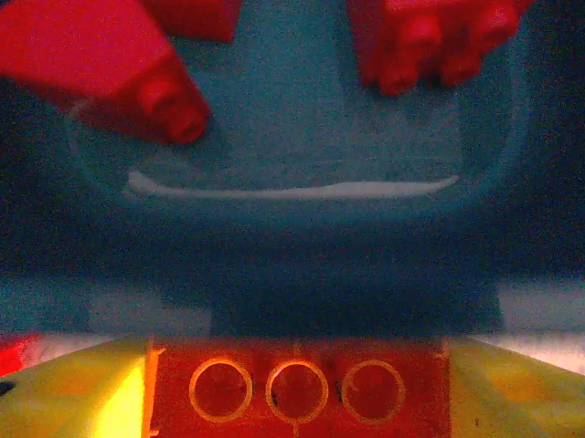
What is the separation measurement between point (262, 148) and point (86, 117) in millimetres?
44

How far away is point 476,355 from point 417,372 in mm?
13

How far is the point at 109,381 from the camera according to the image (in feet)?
0.224

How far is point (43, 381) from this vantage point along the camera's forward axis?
0.064 meters

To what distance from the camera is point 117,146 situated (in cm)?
10.0

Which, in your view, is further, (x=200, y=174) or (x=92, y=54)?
(x=200, y=174)

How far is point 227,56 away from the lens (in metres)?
0.102

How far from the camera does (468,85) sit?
9.9 cm

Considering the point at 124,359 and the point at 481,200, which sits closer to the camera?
the point at 124,359

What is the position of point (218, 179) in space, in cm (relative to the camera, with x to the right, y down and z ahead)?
(-2.0, -1.1, 9.8)

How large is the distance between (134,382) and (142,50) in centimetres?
6.4

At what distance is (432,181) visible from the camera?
9.7cm

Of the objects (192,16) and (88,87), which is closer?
(88,87)

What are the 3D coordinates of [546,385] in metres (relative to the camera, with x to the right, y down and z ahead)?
(0.046, 0.030, 0.063)

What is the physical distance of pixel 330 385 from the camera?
73mm

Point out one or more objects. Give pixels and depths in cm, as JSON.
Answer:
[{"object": "red lego", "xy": [297, 388], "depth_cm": 7.3}]

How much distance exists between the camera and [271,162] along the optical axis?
98 millimetres

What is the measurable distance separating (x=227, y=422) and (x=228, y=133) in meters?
0.071
